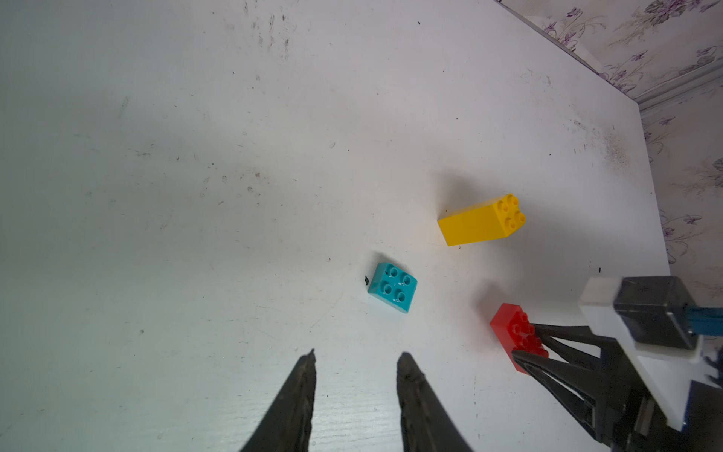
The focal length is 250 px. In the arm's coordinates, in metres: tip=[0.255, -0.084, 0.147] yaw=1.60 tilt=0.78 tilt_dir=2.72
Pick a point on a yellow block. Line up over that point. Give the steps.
Yellow block: pixel (490, 220)
Spot straight below the gripper: (294, 318)
Error right in the image ≈ 0.170 m
Error up in the image ≈ 0.082 m
Image right, in the arm's axes = (cos(yaw), sin(yaw)) = (cos(1.60), sin(1.60)) = (-0.029, 1.000)
Image up, in the arm's axes = (-sin(yaw), cos(yaw)) = (-1.000, -0.029)
Move = error right × image right + error up × image up = 0.170 × (-0.029, 1.000) + 0.082 × (-1.000, -0.029) = (-0.087, 0.168) m
Goal = tip + move = (0.255, -0.084) + (-0.087, 0.168) = (0.168, 0.084) m
Length of the move = √((-0.087)² + 0.168²) = 0.189 m
Lined up before moving (within 0.02 m)? 0.189 ≥ 0.02, so no
